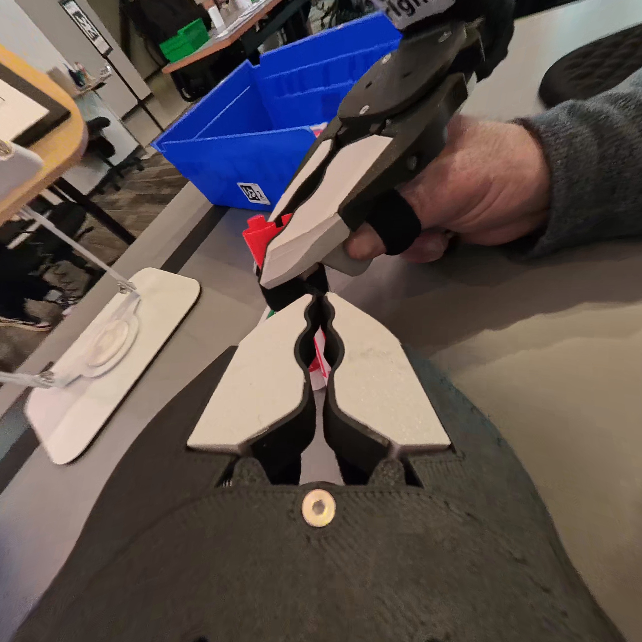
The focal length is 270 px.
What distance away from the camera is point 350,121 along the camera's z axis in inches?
5.82

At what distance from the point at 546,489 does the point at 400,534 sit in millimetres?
139

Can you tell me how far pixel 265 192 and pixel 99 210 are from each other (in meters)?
1.76

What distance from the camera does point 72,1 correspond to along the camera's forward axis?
6.385 ft

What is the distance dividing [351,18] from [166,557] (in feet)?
14.34

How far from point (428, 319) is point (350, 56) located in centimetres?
34.7

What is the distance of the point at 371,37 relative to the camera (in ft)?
1.00

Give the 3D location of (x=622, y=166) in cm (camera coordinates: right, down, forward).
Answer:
(15.6, -8.0, 13.9)

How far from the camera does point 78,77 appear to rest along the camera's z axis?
10.150ft

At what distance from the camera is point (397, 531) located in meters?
0.04

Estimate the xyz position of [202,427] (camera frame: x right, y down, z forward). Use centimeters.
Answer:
(-2.9, 2.6, 6.7)

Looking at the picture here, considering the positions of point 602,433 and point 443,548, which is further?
point 602,433

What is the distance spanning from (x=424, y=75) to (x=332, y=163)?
2.03 inches

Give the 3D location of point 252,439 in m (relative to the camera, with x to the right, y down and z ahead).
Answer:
(-0.016, 0.028, 0.064)

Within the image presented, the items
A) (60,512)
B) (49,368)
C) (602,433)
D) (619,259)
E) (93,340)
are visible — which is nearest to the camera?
(602,433)

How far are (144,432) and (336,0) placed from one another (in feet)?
14.64

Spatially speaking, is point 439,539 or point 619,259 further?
point 619,259

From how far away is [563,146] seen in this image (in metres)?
0.14

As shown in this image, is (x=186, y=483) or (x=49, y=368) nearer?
(x=186, y=483)

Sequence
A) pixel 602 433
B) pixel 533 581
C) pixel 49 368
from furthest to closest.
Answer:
pixel 49 368
pixel 602 433
pixel 533 581

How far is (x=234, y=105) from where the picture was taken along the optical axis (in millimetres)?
413

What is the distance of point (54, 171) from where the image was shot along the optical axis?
22.0 centimetres

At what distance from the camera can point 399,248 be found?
0.477 feet
